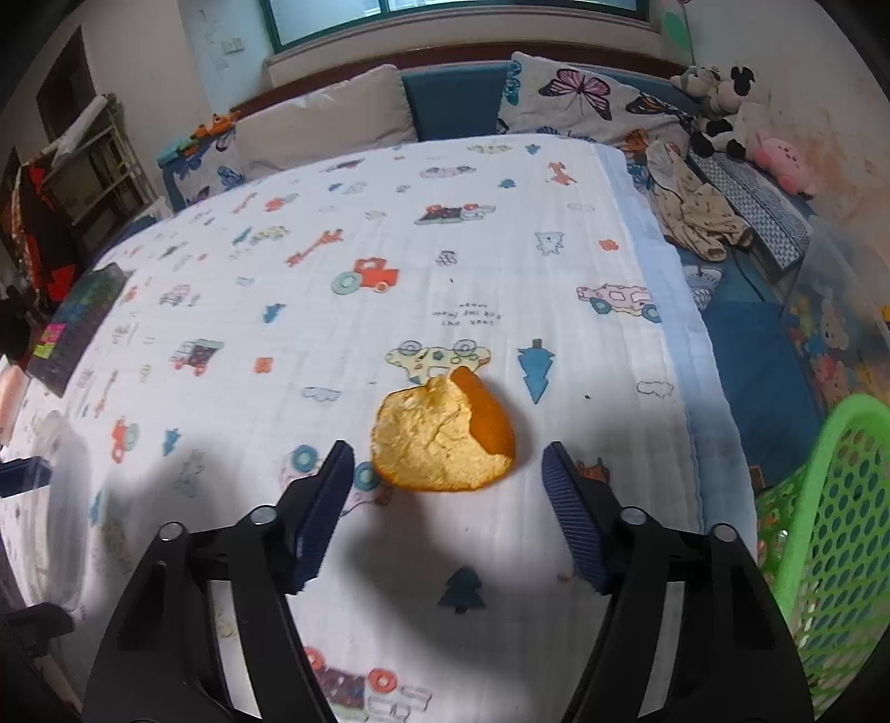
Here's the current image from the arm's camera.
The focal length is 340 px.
The orange peel at (443,440): how wide?
a) 108 mm
b) 49 mm
c) 73 mm
Answer: b) 49 mm
What's the camera's distance to the orange peel at (443,440)?
a) 231 mm
b) 120 mm
Answer: b) 120 mm
